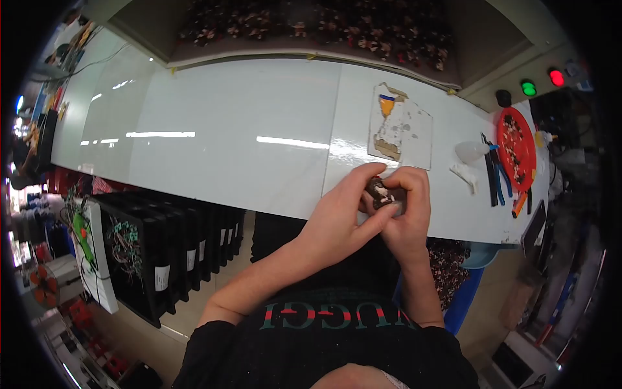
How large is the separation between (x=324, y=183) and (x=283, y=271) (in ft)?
0.421

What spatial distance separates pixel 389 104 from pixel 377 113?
2.3 cm

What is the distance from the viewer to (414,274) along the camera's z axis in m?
0.238

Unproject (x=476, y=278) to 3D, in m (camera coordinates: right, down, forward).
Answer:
(0.713, 0.330, 0.568)

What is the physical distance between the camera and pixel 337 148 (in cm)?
27.0

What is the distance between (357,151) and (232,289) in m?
0.272

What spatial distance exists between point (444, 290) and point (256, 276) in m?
0.810

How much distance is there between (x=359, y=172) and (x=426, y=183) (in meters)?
0.085

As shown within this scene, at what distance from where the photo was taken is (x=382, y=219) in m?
0.211

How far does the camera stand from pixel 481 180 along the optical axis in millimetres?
257

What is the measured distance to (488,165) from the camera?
9.95 inches

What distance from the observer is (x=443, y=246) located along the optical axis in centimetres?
61.0

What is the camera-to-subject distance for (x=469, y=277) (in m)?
0.620

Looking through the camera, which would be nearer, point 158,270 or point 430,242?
point 158,270

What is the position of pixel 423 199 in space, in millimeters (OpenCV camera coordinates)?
(129, 0, 197)

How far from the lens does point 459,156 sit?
255 mm

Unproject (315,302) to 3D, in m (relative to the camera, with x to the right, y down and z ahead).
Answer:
(0.009, 0.138, 0.244)

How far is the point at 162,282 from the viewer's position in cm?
37.4

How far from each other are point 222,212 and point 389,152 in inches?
26.52
